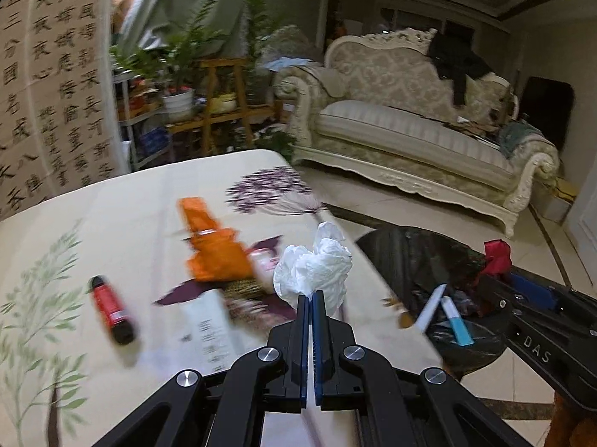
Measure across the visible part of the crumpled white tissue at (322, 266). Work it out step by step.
Actual size ≈ 3.6 cm
Edges: (282, 253), (348, 275)
Apparent size = √((348 - 282)² + (275 - 253)²) = 70 px
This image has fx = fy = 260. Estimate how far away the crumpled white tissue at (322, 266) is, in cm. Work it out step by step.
Depth = focal length · actual size / apparent size = 260 · 3.6 / 70 = 13.4 cm
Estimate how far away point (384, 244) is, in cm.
40.9
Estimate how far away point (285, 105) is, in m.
2.398
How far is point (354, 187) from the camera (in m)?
1.604
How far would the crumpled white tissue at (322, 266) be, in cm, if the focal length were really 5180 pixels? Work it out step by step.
Depth = focal length · actual size / apparent size = 5180 · 3.6 / 70 = 266.4 cm
